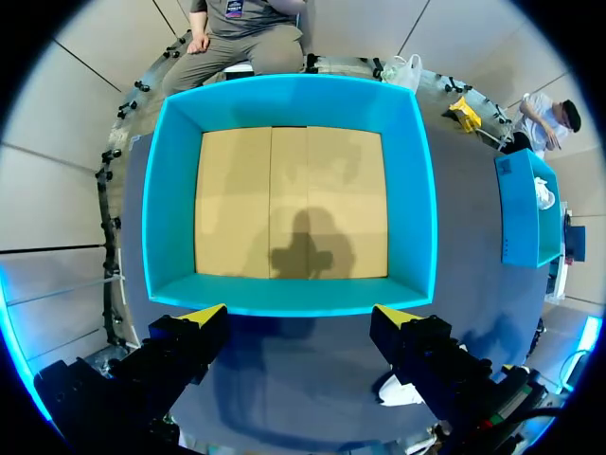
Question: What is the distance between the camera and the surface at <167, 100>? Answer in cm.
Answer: 20.4

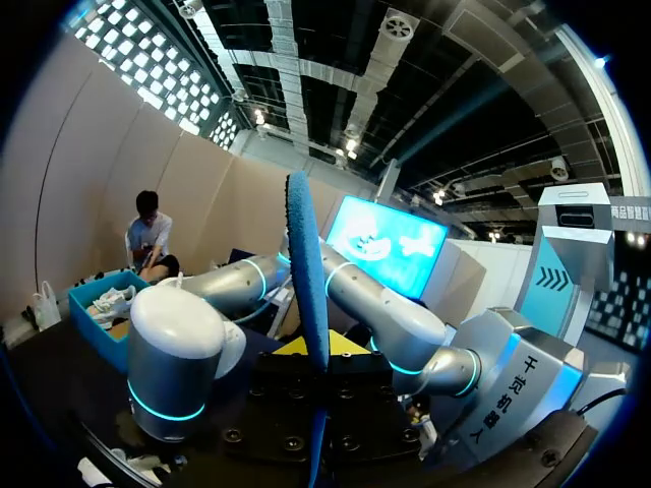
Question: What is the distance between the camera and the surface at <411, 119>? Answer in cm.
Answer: 407.6

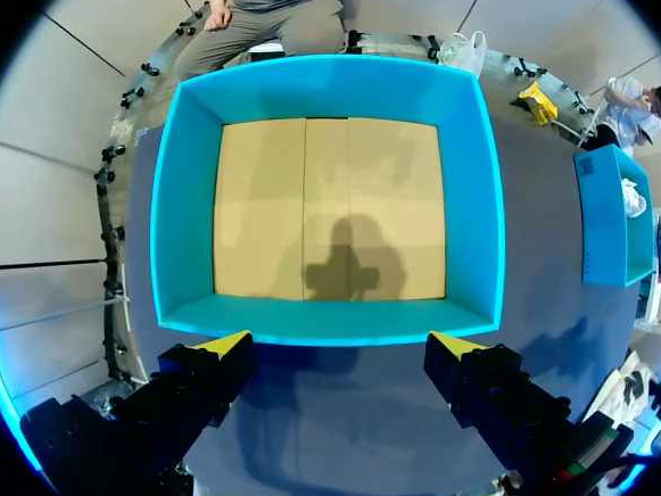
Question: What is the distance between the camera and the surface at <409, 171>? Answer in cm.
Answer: 33.3

